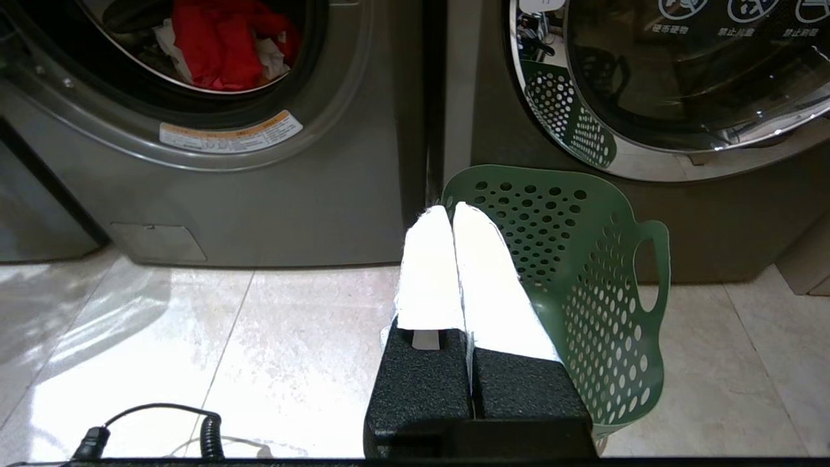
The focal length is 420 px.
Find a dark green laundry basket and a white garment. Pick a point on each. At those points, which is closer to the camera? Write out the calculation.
Dark green laundry basket: at (560, 213), depth ≈ 70.6 cm
White garment: at (165, 36), depth ≈ 79.7 cm
Depths: 70.6 < 79.7
Closer to the camera: dark green laundry basket
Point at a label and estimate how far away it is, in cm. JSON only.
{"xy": [251, 138], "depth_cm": 69.6}
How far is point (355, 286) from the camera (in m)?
0.900
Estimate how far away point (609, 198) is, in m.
0.644
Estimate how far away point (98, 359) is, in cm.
80.3
